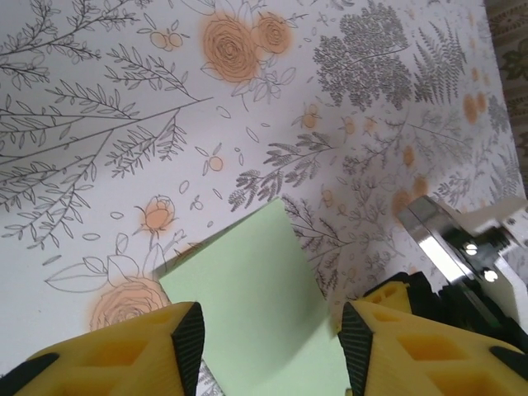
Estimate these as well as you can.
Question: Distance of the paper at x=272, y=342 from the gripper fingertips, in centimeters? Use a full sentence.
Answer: Measured at the fingertips, my distance to the paper at x=272, y=342 is 13.9 cm.

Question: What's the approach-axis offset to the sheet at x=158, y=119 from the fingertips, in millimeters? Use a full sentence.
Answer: Along where the gripper points, the separation between its tips and the sheet at x=158, y=119 is 112 mm.

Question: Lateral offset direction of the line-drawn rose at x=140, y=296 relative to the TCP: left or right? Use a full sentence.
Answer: To grasp the line-drawn rose at x=140, y=296, the jaws have to slide left.

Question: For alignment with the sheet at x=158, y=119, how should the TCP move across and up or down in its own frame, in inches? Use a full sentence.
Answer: The gripper should go 2.5 in to the left and 1.3 in up.

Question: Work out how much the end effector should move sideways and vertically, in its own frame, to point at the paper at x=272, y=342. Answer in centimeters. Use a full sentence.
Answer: It's 0.2 cm to the right and 11.1 cm down in the gripper's frame.

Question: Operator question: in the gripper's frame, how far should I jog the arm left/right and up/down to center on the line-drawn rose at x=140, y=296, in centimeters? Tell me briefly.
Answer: Go 6.9 cm to the left and 4.9 cm down.

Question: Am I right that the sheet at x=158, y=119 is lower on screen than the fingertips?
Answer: No.

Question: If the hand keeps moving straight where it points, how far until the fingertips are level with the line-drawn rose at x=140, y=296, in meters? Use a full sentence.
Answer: Moving straight along its axis, the tool tip reaches the level of the line-drawn rose at x=140, y=296 after 0.060 m.

